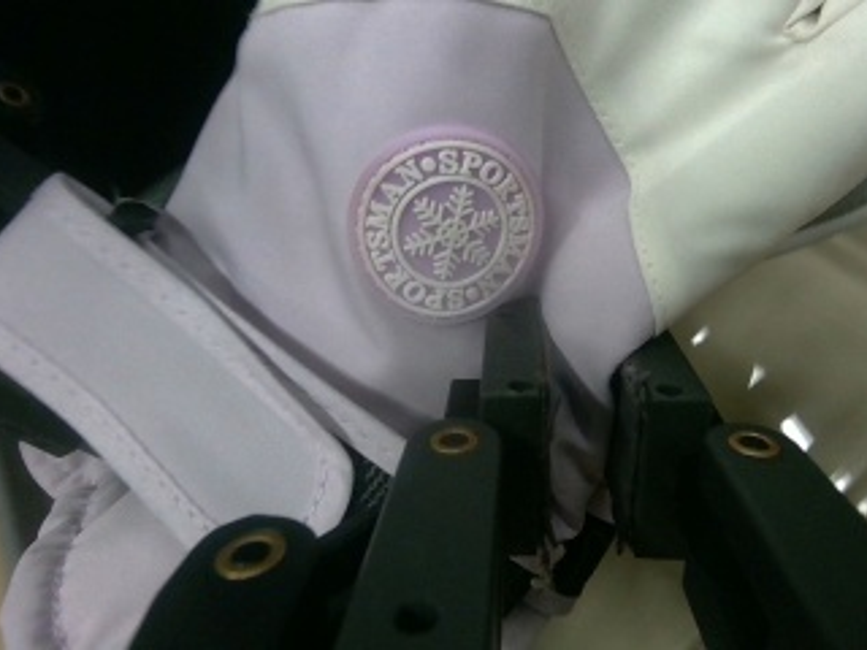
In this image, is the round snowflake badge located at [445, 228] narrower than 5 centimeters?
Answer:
yes
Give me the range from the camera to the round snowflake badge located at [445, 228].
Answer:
about 8.7 centimeters
